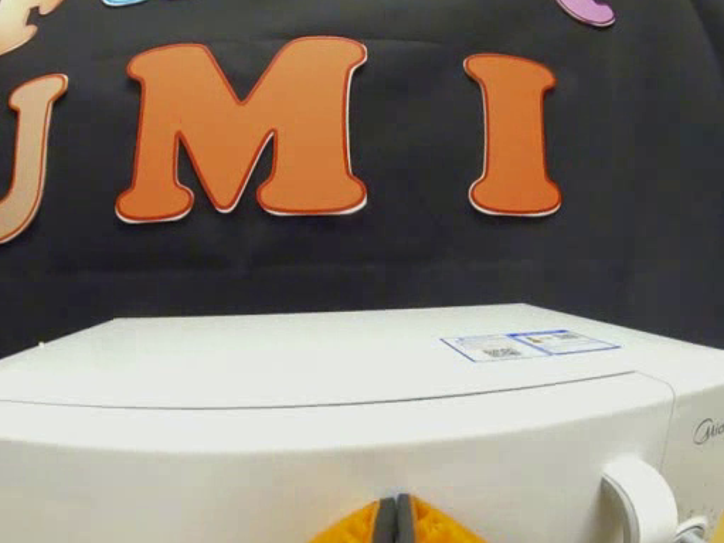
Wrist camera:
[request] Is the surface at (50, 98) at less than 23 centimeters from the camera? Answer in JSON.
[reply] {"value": false}
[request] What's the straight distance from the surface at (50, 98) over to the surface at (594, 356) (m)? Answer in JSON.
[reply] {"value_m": 0.831}
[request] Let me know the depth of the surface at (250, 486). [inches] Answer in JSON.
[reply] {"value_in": 4.8}
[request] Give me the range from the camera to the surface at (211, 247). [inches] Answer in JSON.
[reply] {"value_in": 24.3}
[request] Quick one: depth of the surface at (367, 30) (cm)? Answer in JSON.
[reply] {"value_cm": 63.7}
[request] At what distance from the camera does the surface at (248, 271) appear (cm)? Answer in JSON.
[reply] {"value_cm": 62.6}
